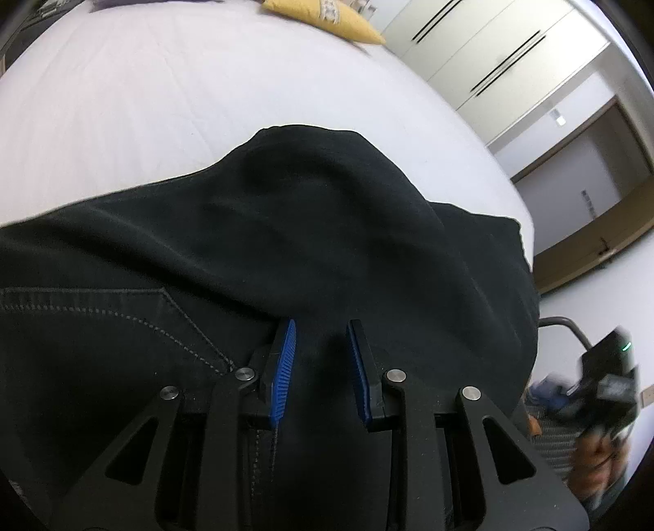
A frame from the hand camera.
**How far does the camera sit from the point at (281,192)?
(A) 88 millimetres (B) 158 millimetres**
(B) 158 millimetres

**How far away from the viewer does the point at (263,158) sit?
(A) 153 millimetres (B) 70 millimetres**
(A) 153 millimetres

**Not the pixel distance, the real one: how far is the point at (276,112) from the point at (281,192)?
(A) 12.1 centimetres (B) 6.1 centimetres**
(A) 12.1 centimetres

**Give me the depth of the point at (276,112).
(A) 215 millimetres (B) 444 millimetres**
(A) 215 millimetres

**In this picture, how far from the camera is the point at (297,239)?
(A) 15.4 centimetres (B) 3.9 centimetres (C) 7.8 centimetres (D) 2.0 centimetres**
(A) 15.4 centimetres

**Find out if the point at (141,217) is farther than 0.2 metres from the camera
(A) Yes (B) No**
(B) No

